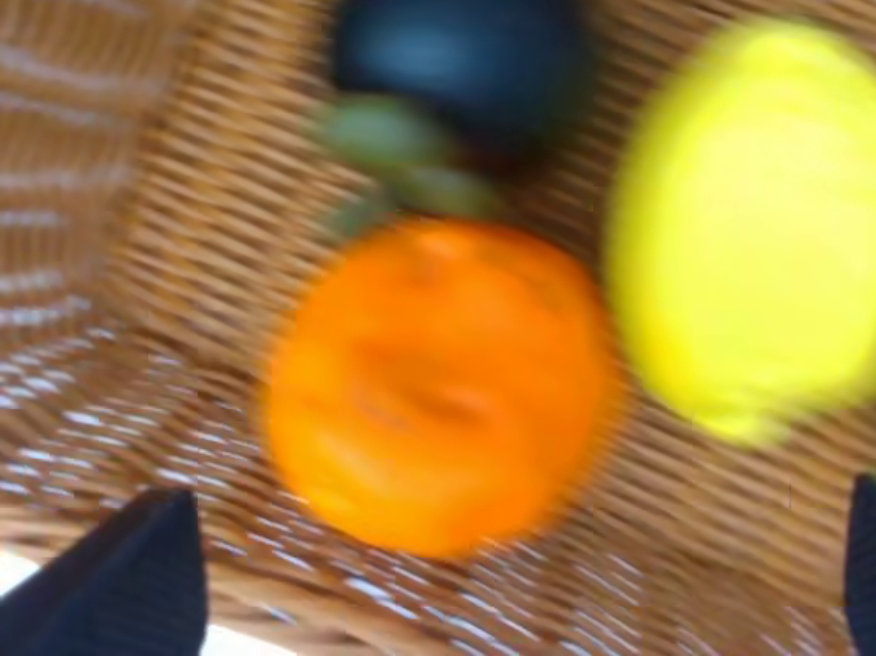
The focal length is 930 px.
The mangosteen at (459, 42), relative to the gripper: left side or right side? Easy: left.
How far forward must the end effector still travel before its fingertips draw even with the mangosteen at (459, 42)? 96 millimetres along the approach axis.
